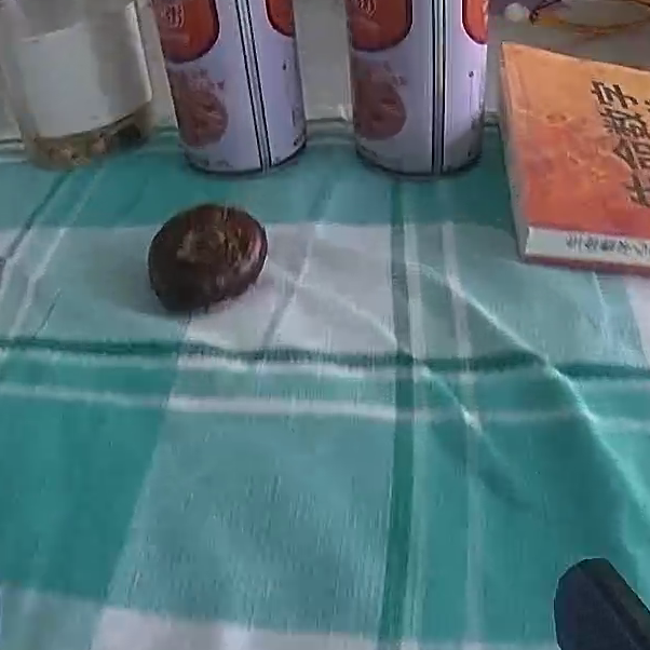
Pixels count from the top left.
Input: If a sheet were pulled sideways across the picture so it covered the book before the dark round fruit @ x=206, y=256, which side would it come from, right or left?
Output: right
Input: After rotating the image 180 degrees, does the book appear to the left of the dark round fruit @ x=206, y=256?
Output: yes
